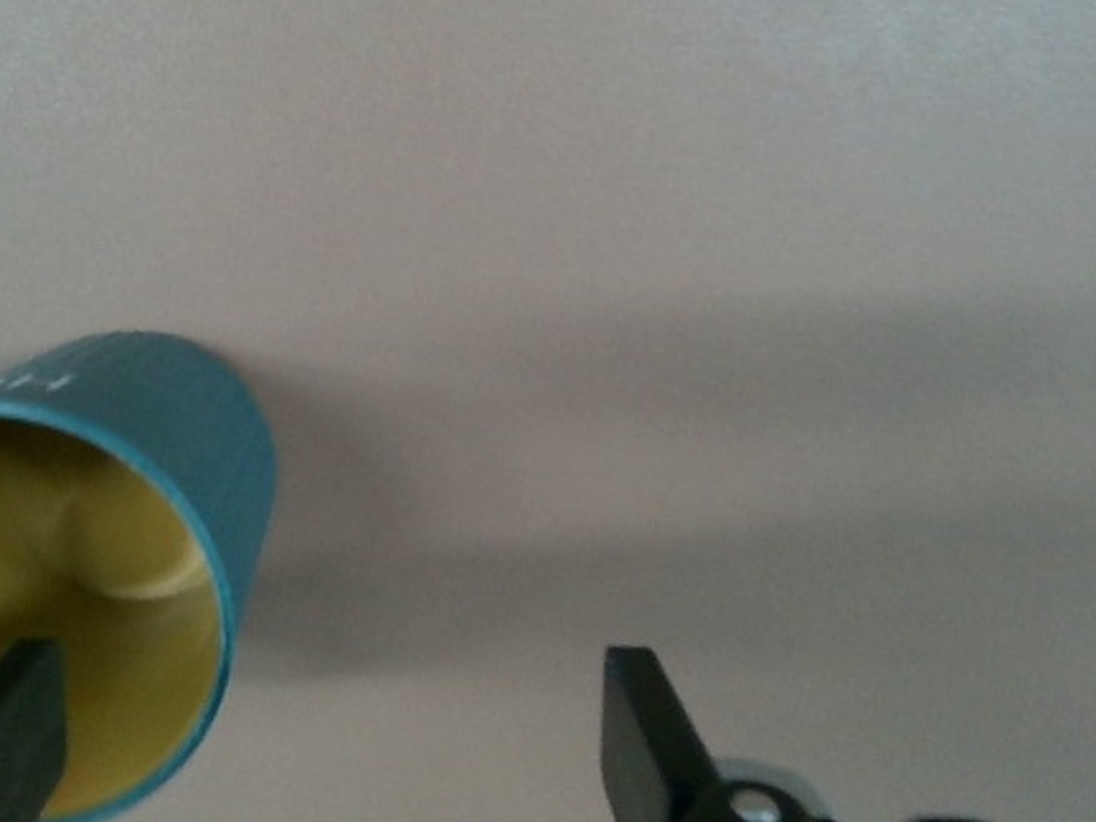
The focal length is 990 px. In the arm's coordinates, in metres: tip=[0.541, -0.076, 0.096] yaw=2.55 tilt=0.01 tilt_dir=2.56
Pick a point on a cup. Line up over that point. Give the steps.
Cup: at (82, 501)
Spot straight below the gripper: (360, 495)
Gap right in the image: about -0.073 m
Gap up in the image: about 0.001 m
Image right, in the arm's axes = (cos(yaw), sin(yaw)) = (cos(2.55), sin(2.55)) = (-0.830, 0.558)
Image up, in the arm's axes = (-sin(yaw), cos(yaw)) = (-0.558, -0.830)
Move = gap right * image right + gap up * image up = -0.073 * (-0.830, 0.558) + 0.001 * (-0.558, -0.830) = (0.060, -0.042) m
Goal = tip + move = (0.541, -0.076) + (0.060, -0.042) = (0.601, -0.118) m
Length of the move = sqrt(0.060^2 + (-0.042)^2) = 0.073 m
Lined up already (within 0.02 m)? 0.073 >= 0.02, so no
